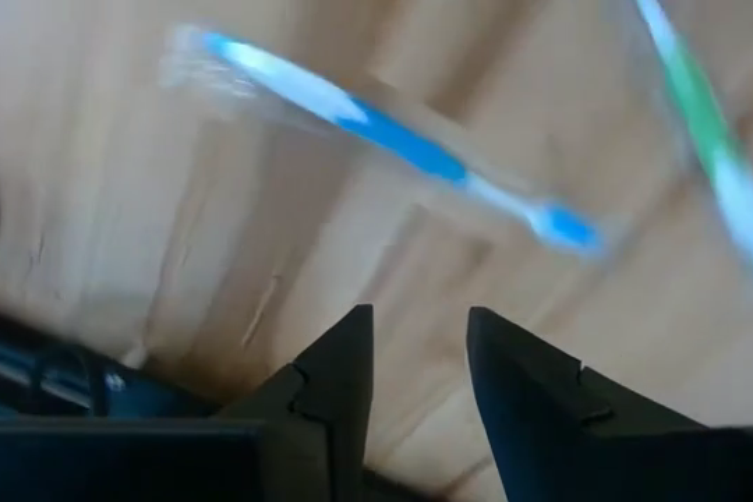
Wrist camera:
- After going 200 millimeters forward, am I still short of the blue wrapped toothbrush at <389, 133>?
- No.
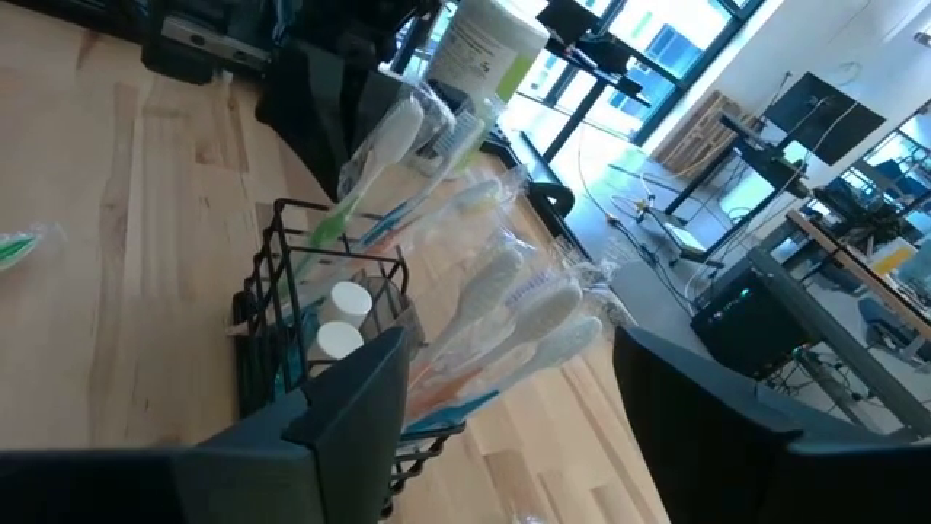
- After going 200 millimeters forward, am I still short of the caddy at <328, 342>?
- No.
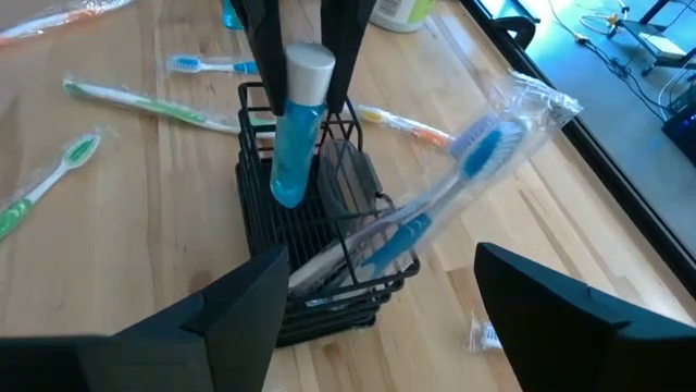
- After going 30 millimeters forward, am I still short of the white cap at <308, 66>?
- Yes.
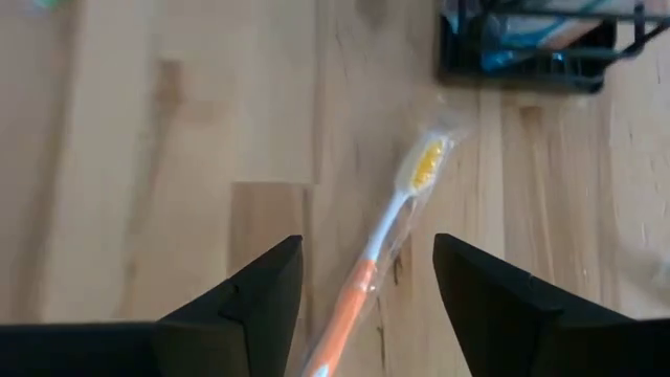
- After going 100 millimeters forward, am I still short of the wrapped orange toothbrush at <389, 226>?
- No.
